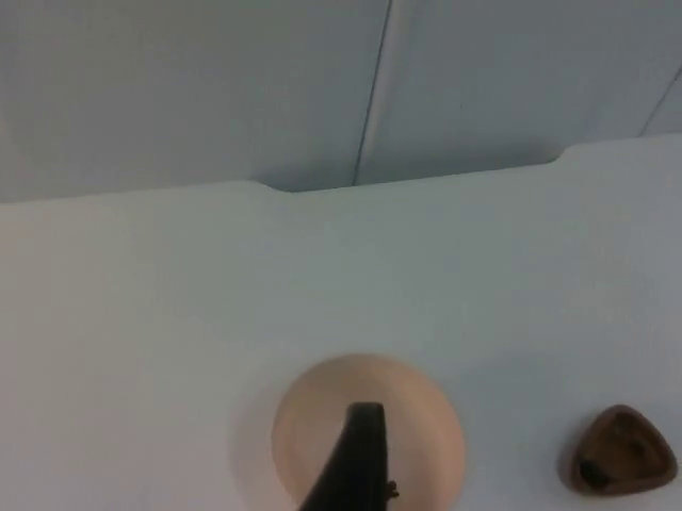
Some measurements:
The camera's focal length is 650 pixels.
### distance from camera to the spot at pixel (354, 431)?
A: 10.4 centimeters B: 7.3 centimeters
A

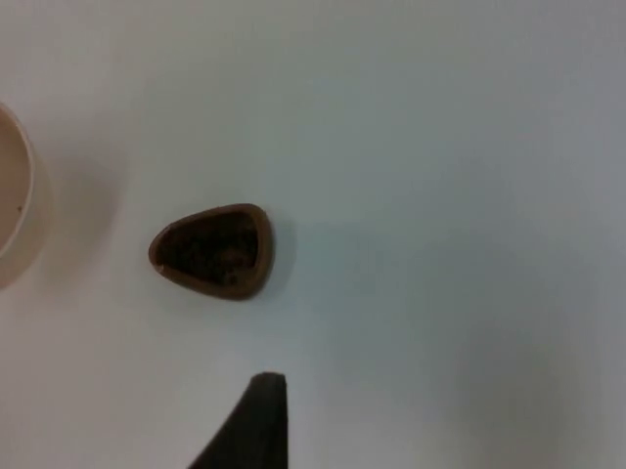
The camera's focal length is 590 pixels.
### distance from camera to the spot at pixel (114, 127)?
A: 52.1 centimeters B: 33.8 centimeters
A

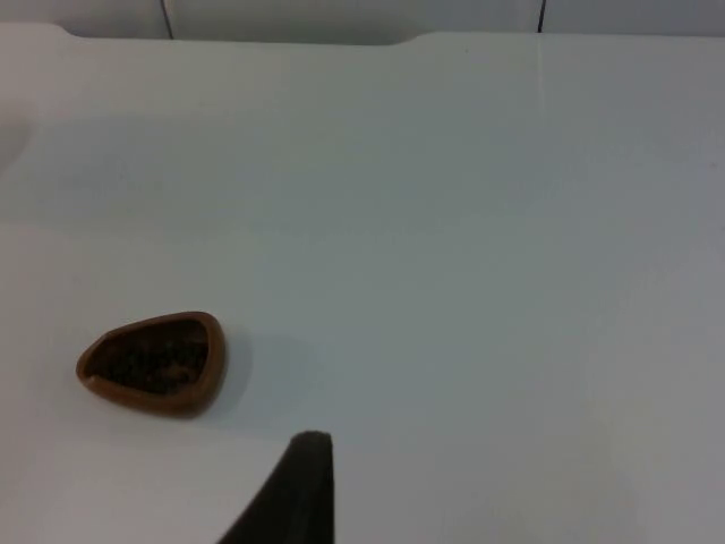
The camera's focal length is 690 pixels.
### distance from camera to the spot at pixel (596, 439)?
A: 86.3 centimeters B: 42.0 centimeters C: 177.1 centimeters
B

